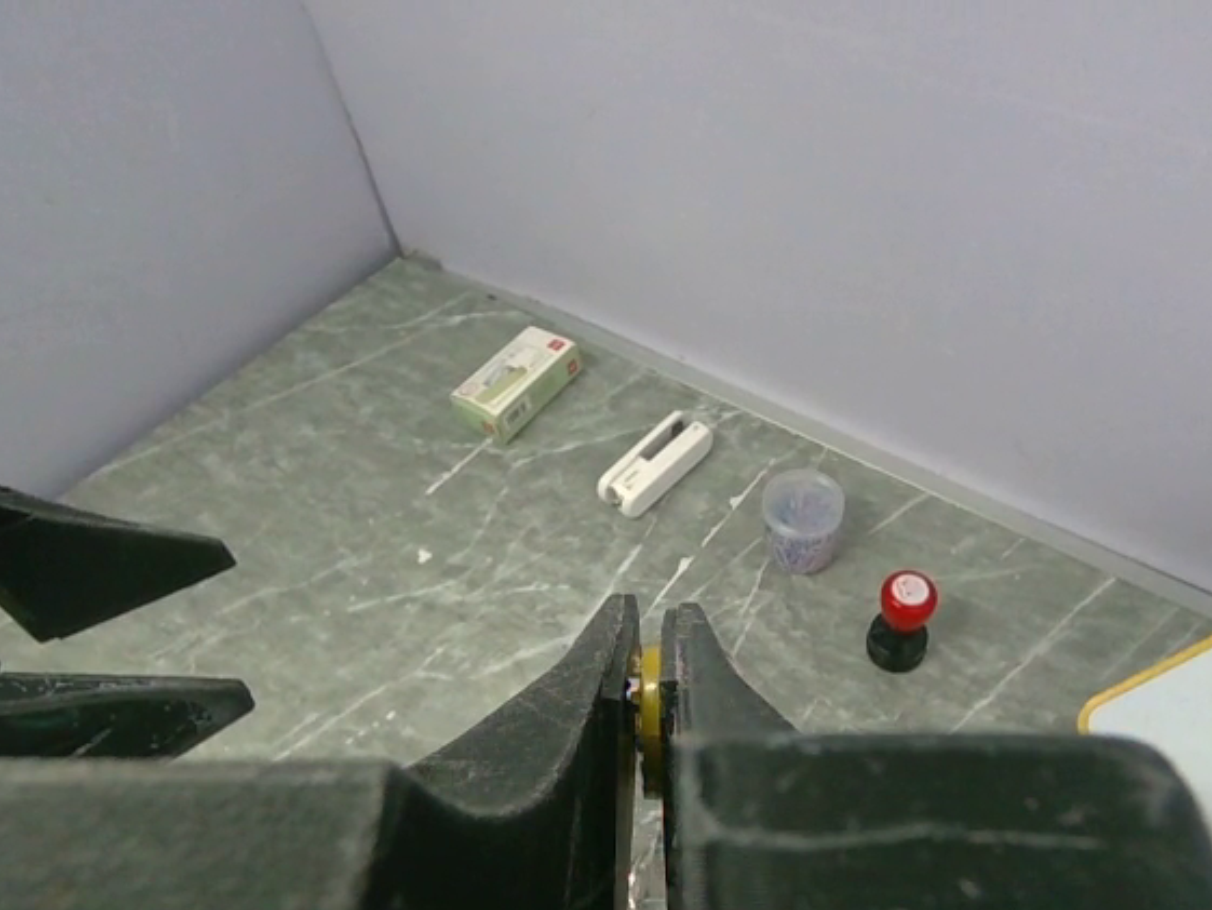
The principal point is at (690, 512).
Prompt: With the camera at the origin and axes x right, y down, z forward, what are the coordinates of the white clip in centimeters?
Response: -1.9, -4.7, 68.9

